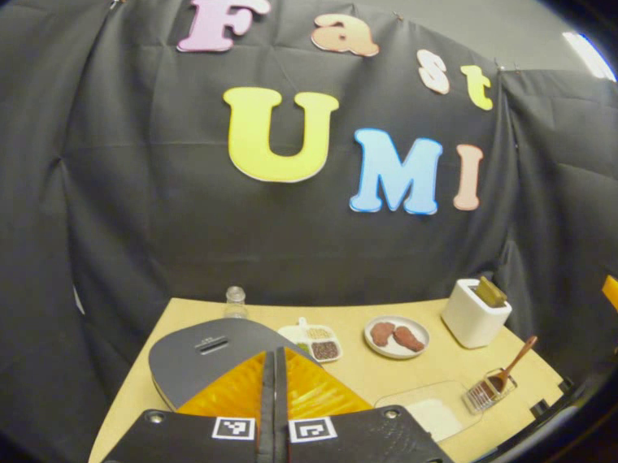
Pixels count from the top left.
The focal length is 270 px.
When the wooden worktop at (362, 378) and the white toaster at (476, 313) are compared by distance to the camera, the closer is the wooden worktop.
Along the camera's viewing axis, the point at (386, 278) is 95.5 centimetres out.
The point at (302, 200) and the point at (449, 375) differ in depth, and the closer of them is the point at (449, 375).
